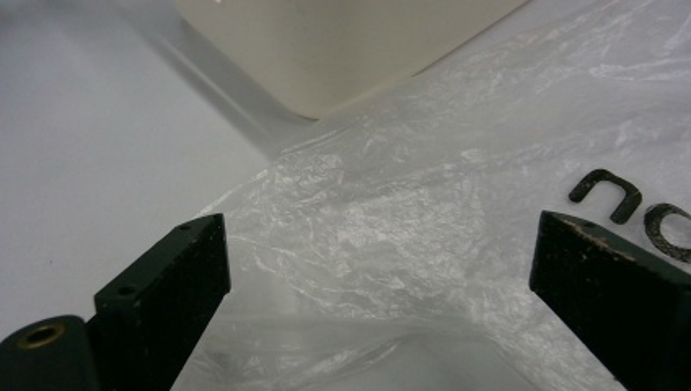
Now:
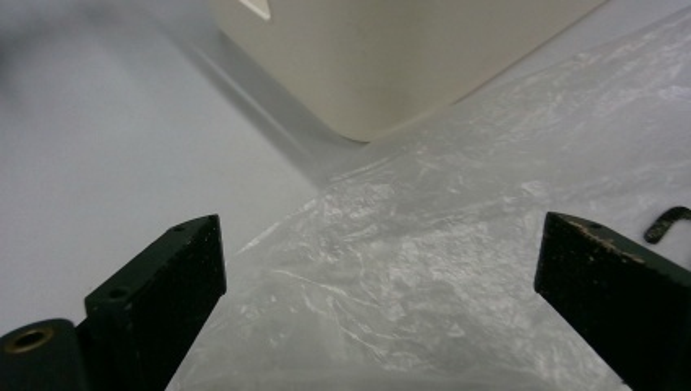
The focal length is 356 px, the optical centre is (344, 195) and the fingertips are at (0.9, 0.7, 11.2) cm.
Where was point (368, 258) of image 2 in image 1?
[317, 222]
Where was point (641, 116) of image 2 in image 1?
[573, 91]
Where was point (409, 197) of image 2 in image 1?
[357, 166]
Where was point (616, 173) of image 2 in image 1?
[546, 141]
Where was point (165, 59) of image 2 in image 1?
[127, 45]
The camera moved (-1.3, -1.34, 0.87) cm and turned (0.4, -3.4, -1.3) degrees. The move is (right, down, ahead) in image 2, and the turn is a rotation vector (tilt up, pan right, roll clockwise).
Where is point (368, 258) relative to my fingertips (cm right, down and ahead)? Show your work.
In image 1: (317, 222)
Lens distortion: small
With the camera's turn undone = (317, 222) rotated by (-0.4, 3.4, 1.3) degrees = (338, 224)
Disparity in y = 224 - 258 = -34 px
Pixels from centre = 224 - 195 = 29 px
Depth = (focal length × move down - pixels from centre × move ahead) / disparity = (356 × (-1.34) - 29 × 0.87) / (-34) = (-477.04 - 25.23) / (-34) = -502.27 / (-34) = 14.8 cm
Right of the camera = (x - centre x) × depth / focal length = (368 - 344) × 14.8 / 356 = 1.0 cm
Down from the camera = (y - centre y) × depth / focal length = (258 - 195) × 14.8 / 356 = 2.6 cm
From the fingertips = (right, down, depth) - fingertips = (1.0, 2.6, 14.8) - (0.9, 0.7, 11.2) = (0.1, 1.9, 3.6) cm
Between the fingers? no
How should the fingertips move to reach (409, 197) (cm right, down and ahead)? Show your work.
In image 1: (357, 166)
Lens distortion: small
With the camera's turn undone = (357, 166) rotated by (-0.4, 3.4, 1.3) degrees = (379, 169)
Disparity in x = 379 - 409 = -30 px
Pixels from centre = 379 - 344 = 35 px
Depth = (focal length × move right - pixels from centre × move ahead) / disparity = (356 × (-1.3) - 35 × 0.87) / (-30) = (-462.8 - 30.45) / (-30) = -493.25 / (-30) = 16.4 cm
Right of the camera = (x - centre x) × depth / focal length = (409 - 344) × 16.4 / 356 = 3.0 cm
Down from the camera = (y - centre y) × depth / focal length = (197 - 195) × 16.4 / 356 = 0.1 cm
From the fingertips = (right, down, depth) - fingertips = (3.0, 0.1, 16.4) - (0.9, 0.7, 11.2) = (2.1, -0.6, 5.2) cm
Between the fingers? no
